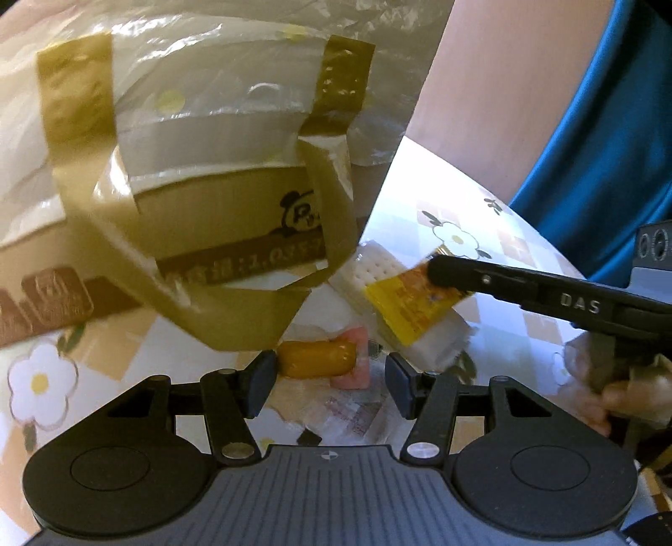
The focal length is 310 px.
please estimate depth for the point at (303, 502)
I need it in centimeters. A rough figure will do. It's roughly 5 centimeters from the lens.
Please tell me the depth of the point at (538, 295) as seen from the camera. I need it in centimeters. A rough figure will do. 12 centimeters, roughly.
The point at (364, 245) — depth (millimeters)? Approximately 220 millimeters.
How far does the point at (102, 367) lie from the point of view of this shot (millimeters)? 126 millimeters, roughly.
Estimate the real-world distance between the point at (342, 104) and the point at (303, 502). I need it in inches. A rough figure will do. About 6 inches, straight-line.
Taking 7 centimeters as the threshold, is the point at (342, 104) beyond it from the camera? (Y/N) Y
